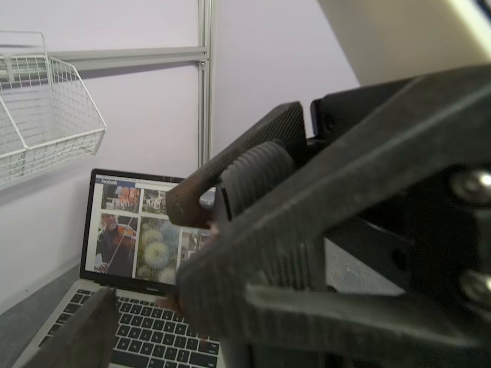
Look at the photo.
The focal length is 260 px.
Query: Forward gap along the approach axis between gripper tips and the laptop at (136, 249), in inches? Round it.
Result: Looks like 12 inches.
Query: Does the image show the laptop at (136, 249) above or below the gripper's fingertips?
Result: In the image, the laptop at (136, 249) is above the gripper's fingertips.
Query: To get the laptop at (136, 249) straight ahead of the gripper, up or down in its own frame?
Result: Go down.
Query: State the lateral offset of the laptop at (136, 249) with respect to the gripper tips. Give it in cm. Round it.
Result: Should be 14 centimetres left.
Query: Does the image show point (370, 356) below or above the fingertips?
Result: Point (370, 356) appears below the fingertips in the image.
